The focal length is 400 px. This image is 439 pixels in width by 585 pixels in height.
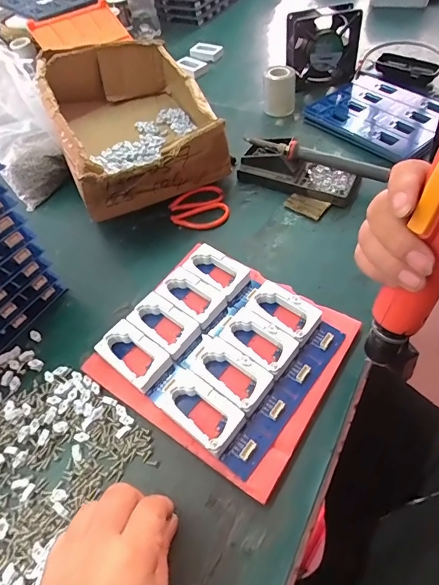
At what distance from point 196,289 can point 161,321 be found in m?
0.050

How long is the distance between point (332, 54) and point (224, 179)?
0.306 m

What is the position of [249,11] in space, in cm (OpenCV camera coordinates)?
(8.1, -76.4, 103.2)

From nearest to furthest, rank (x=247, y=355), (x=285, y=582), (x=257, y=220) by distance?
(x=285, y=582)
(x=247, y=355)
(x=257, y=220)

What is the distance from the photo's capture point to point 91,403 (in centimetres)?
39.5

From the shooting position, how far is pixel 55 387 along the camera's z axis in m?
0.409

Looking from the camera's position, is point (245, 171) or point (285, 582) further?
point (245, 171)

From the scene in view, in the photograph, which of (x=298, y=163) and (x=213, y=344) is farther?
(x=298, y=163)

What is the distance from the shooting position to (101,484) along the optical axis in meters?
0.359

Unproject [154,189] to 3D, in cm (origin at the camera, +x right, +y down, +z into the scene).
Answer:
(-8.3, -13.3, 51.7)

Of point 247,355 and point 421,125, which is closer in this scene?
point 247,355

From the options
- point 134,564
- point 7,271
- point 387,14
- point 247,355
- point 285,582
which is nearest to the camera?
point 134,564

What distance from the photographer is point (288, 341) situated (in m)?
0.383

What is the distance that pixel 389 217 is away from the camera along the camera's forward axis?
23.7cm

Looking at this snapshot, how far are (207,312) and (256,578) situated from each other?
217 mm

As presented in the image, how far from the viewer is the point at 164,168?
0.488m

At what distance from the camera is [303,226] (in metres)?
0.499

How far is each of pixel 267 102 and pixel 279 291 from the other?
381 mm

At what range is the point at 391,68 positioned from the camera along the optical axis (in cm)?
65.3

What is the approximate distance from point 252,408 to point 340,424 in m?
0.079

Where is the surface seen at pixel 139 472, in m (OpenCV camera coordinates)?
(-0.066, 0.150, 0.361)

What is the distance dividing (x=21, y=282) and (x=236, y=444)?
0.279 m

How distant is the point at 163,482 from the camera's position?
0.355 metres
